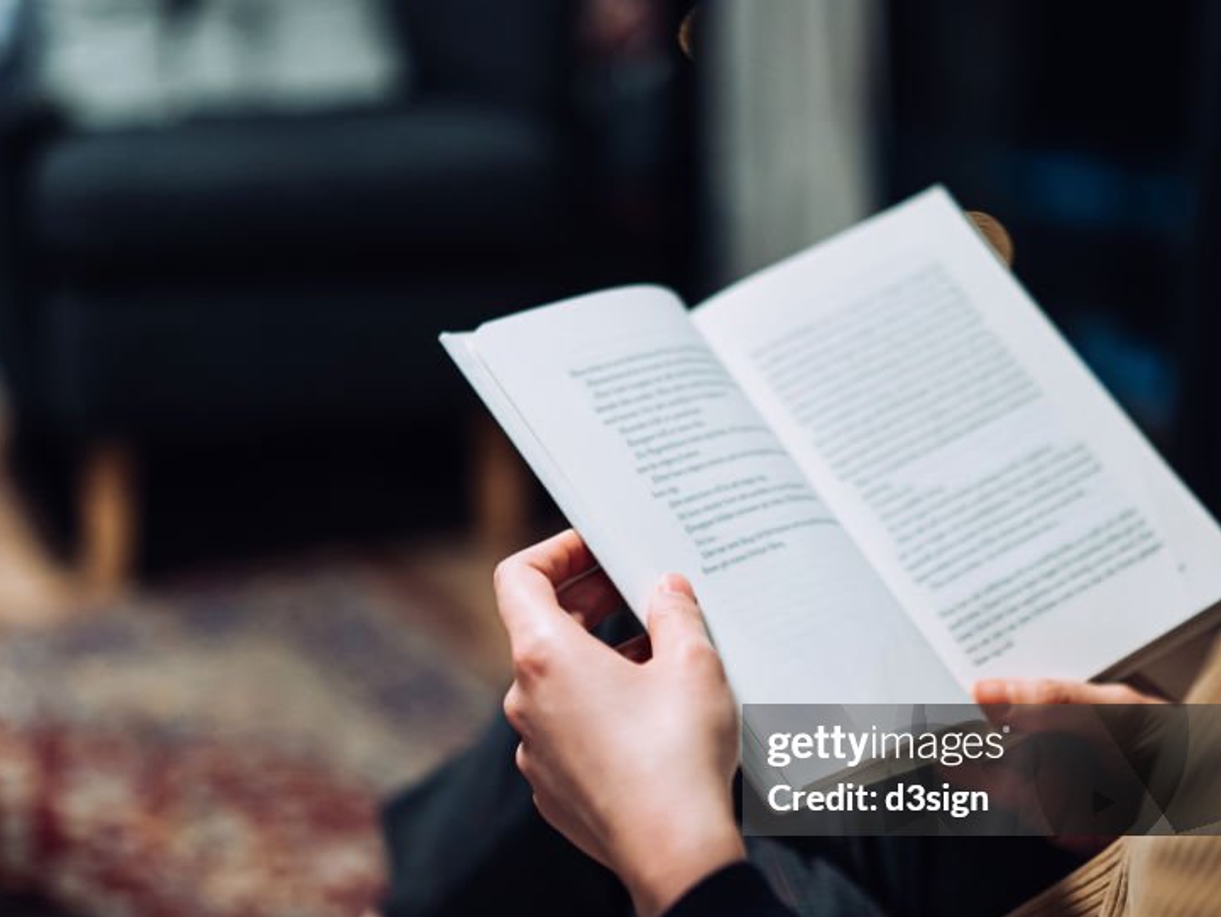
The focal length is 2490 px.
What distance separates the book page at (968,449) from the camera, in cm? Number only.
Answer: 109.4
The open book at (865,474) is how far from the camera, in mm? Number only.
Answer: 1078
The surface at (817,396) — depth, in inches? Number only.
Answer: 42.8
